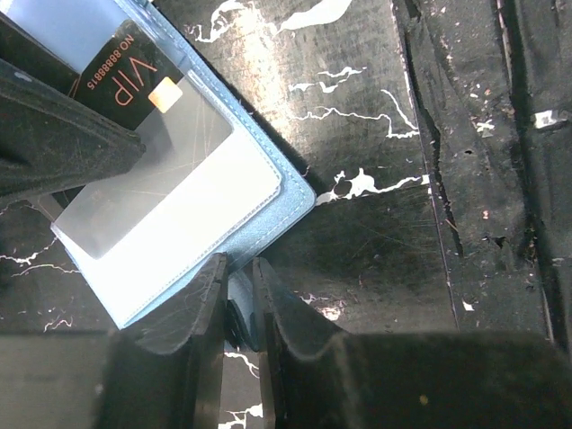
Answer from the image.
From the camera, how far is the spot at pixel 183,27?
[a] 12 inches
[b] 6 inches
b

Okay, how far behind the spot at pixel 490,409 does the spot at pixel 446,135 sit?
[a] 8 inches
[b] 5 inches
b

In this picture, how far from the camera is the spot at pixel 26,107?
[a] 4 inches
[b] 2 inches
a

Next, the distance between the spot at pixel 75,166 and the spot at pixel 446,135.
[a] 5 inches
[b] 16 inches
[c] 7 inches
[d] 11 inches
a

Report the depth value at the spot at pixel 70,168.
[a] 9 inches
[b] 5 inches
b

